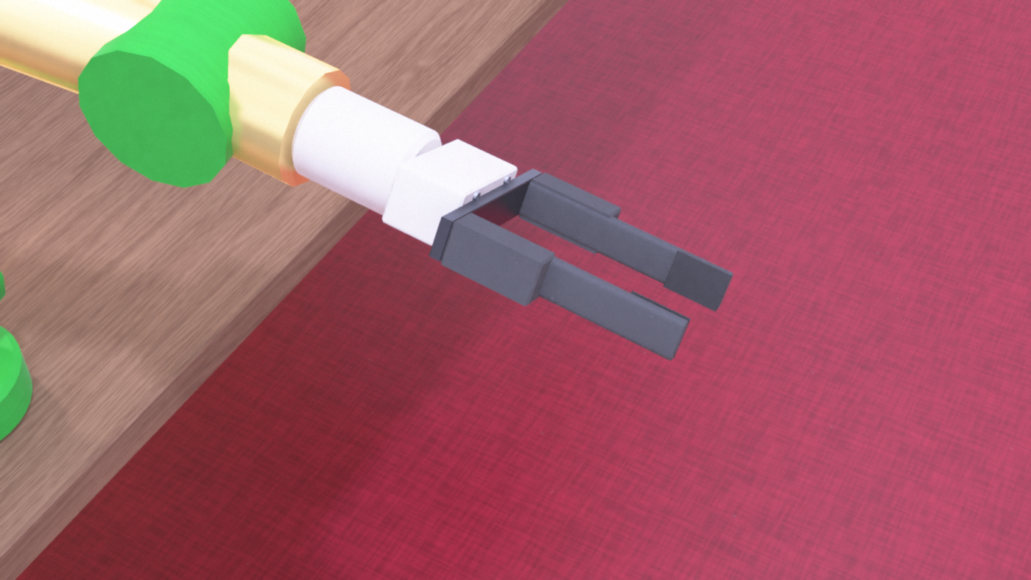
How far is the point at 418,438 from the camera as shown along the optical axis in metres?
1.723

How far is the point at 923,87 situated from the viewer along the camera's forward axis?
2235 millimetres

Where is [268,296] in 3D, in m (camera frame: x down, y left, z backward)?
(0.005, 0.175, -0.966)

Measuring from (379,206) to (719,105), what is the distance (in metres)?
1.652

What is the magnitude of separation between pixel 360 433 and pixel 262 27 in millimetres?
1126

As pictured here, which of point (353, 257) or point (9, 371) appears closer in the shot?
point (9, 371)

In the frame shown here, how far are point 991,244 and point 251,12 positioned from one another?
1.550 meters

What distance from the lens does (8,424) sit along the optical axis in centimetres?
85.5

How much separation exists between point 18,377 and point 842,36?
5.865 feet

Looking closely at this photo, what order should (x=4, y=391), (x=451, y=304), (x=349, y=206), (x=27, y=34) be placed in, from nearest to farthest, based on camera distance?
(x=27, y=34), (x=4, y=391), (x=349, y=206), (x=451, y=304)

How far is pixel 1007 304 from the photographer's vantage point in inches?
74.05

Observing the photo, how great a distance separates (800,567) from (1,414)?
1012 mm

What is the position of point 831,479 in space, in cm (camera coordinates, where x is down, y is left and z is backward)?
(23.2, -38.7, -167.1)

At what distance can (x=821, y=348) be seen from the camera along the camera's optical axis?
1826 millimetres

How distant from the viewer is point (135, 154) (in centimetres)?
65.3

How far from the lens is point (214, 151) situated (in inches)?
24.92

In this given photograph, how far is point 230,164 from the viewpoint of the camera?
3.446ft

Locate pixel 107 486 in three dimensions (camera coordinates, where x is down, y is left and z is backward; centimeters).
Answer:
(24.1, 50.0, -167.4)

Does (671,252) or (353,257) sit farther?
(353,257)

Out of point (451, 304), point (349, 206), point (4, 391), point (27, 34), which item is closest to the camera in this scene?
point (27, 34)

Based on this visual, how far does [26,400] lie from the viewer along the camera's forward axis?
0.871m

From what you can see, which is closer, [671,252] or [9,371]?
[671,252]

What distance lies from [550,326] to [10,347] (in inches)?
41.63
